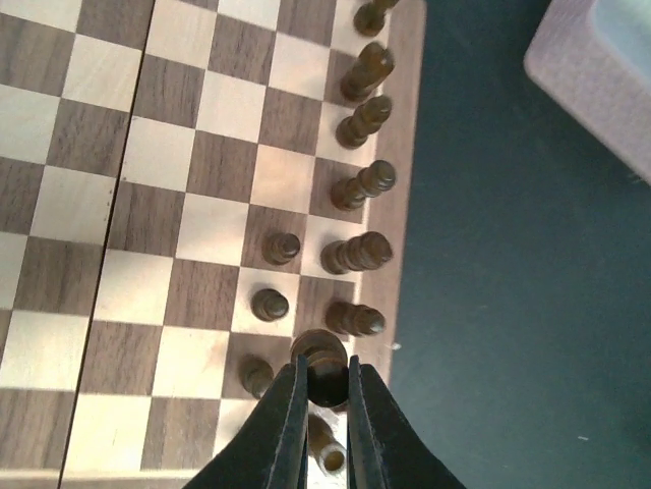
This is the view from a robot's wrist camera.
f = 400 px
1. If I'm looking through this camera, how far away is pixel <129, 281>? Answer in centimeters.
Roughly 17 cm.
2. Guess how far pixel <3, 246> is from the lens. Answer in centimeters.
16 cm or so.
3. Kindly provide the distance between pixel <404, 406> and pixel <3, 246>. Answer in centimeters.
Around 22 cm.
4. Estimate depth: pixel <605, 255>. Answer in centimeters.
It's roughly 30 cm from the lens.
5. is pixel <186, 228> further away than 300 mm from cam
no
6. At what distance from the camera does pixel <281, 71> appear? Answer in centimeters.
Roughly 20 cm from the viewpoint.
